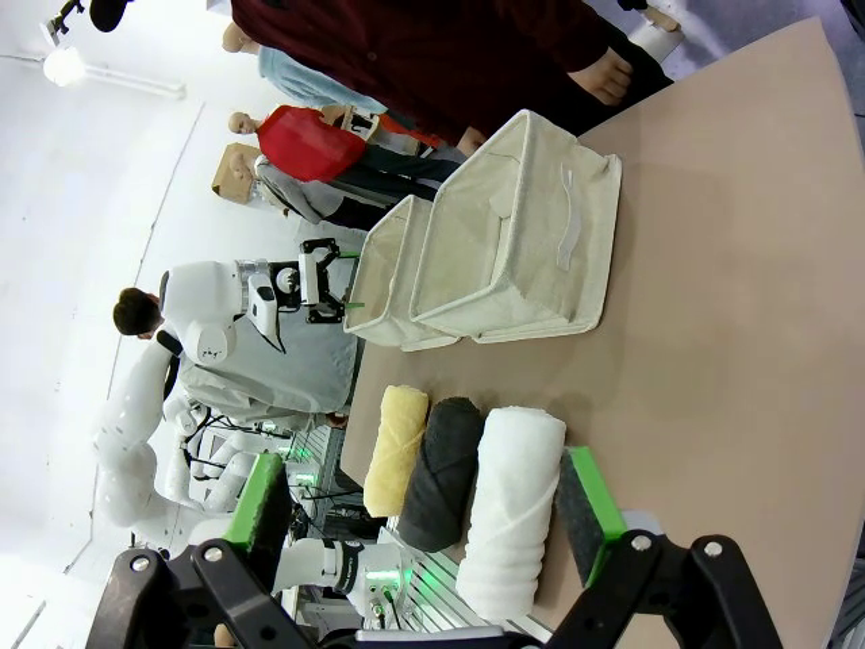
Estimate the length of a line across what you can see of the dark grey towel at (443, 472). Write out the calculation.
True size ≈ 21.4 cm
Endpoints: (424, 551), (463, 397)
Apparent size = √((463 − 424)² + (551 − 397)²) = 159 px
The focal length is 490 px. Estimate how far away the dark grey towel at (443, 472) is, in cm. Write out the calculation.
Distance = focal length × true size / apparent size = 490 × 21.4 / 159 = 65.9 cm
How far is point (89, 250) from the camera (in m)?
4.035
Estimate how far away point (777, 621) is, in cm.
23.4
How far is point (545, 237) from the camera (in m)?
0.481
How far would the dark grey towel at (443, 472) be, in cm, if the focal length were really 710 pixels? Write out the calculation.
Distance = focal length × true size / apparent size = 710 × 21.4 / 159 = 95.6 cm
